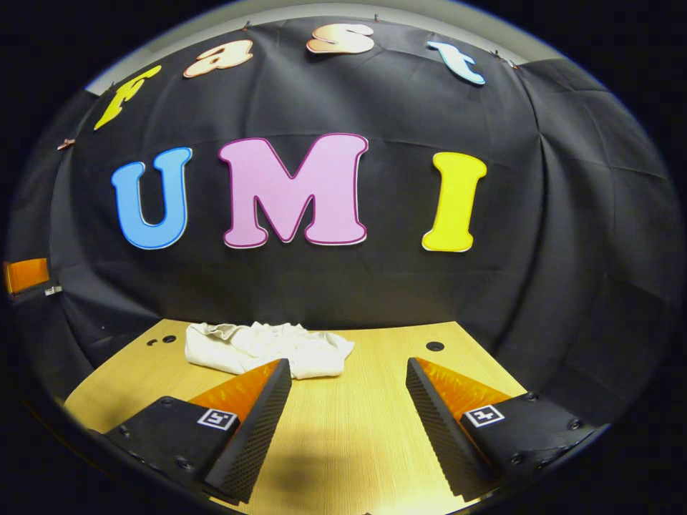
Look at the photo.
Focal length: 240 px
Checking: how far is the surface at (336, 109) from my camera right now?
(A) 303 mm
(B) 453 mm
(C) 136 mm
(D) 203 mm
(B) 453 mm
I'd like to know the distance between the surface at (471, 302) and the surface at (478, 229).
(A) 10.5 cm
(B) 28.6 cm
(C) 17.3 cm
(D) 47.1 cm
(B) 28.6 cm
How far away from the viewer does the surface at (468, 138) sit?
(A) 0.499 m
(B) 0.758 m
(A) 0.499 m
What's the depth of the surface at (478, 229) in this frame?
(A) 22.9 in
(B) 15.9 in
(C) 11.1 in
(A) 22.9 in
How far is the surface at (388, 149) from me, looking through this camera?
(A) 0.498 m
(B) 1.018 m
(A) 0.498 m
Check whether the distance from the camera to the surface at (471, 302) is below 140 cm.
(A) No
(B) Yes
(B) Yes
